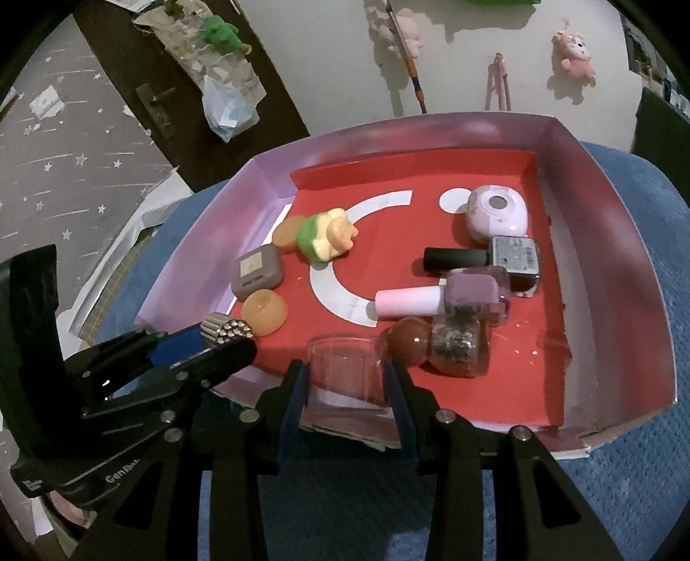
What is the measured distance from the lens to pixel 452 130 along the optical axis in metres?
0.179

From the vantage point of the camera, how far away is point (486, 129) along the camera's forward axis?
0.165 metres

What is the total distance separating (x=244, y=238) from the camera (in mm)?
270

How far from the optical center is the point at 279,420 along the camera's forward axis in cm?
7.6

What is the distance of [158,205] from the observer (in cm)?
63.1

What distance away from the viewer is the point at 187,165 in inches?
28.70

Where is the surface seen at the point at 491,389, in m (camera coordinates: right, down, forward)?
(0.078, 0.047, 0.120)

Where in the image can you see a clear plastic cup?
(345,367)

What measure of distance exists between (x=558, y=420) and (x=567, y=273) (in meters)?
0.096

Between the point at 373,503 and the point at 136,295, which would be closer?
the point at 373,503

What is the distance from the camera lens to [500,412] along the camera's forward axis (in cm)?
11.1

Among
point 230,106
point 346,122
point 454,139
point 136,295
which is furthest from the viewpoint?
point 346,122

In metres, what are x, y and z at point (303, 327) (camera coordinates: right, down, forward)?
(-0.031, 0.020, 0.188)

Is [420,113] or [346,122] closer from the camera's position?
[420,113]

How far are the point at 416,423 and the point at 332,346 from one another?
4.9 centimetres

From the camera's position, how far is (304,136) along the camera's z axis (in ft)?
4.207

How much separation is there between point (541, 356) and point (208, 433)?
0.526 ft

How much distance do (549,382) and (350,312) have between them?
0.444ft
